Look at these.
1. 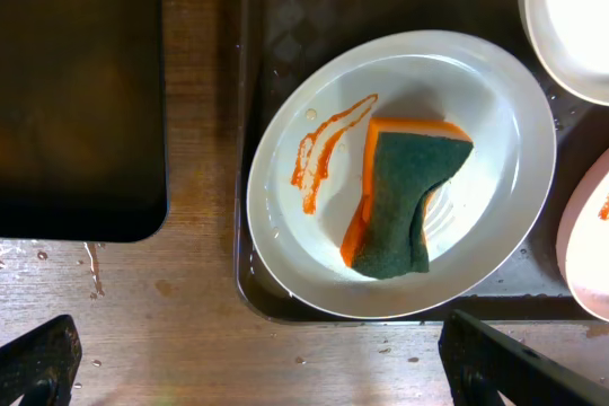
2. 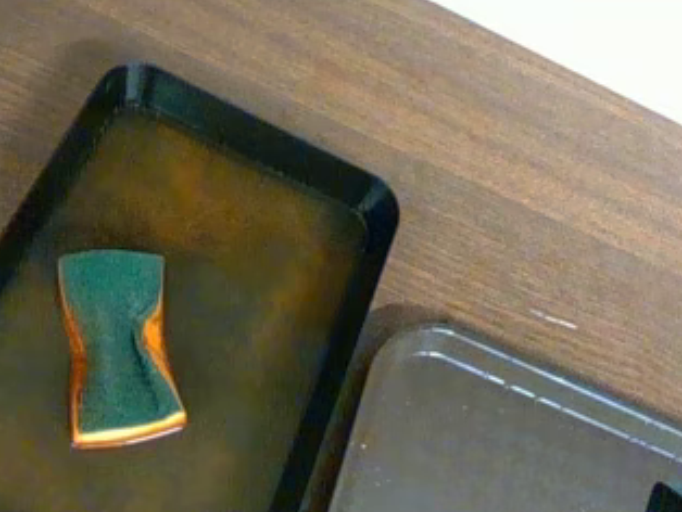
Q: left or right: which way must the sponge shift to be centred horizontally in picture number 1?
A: left
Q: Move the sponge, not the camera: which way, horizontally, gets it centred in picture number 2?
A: right
